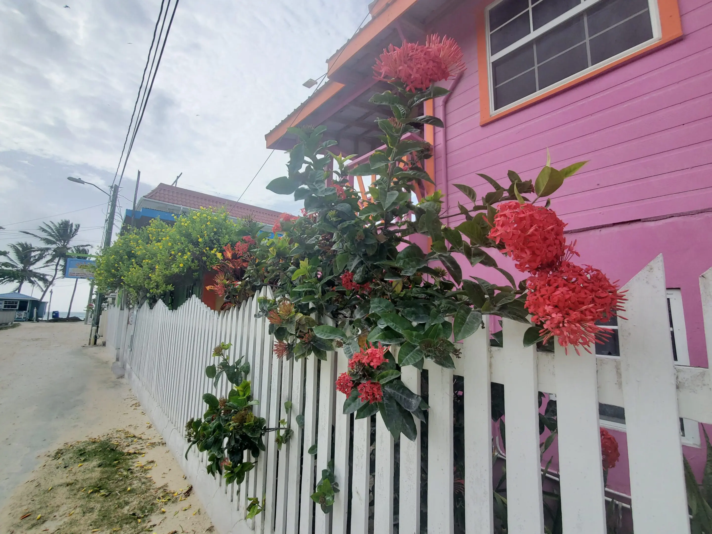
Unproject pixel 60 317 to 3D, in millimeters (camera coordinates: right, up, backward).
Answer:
(-34243, -5862, -38156)

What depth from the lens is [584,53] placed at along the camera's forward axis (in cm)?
271

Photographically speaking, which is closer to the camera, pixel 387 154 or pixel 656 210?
pixel 387 154

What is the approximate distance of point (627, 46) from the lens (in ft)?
8.14

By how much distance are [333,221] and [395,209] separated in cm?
26

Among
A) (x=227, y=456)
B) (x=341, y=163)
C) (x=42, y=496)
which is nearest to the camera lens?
(x=341, y=163)

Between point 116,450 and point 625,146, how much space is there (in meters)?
5.61

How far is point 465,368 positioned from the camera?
41.1 inches

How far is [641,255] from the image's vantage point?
2199 millimetres

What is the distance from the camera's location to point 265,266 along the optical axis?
7.11 ft

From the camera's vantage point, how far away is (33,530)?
2.38 metres

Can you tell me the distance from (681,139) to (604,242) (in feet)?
2.54

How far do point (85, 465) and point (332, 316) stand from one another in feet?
11.7

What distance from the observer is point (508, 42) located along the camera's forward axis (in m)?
3.18

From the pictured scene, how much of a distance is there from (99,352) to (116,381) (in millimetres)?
5221

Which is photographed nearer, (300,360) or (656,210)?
(300,360)

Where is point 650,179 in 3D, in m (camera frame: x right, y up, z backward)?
(2.03, 0.60, -2.27)

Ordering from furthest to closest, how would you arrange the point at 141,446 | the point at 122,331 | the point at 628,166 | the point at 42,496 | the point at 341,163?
the point at 122,331, the point at 141,446, the point at 42,496, the point at 628,166, the point at 341,163

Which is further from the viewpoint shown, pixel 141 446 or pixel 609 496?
pixel 141 446

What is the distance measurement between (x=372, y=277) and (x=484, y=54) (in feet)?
10.2

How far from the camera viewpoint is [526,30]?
3.06 meters

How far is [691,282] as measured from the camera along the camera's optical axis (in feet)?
6.53

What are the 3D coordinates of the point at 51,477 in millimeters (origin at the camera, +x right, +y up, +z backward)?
(-2872, -1982, -3102)
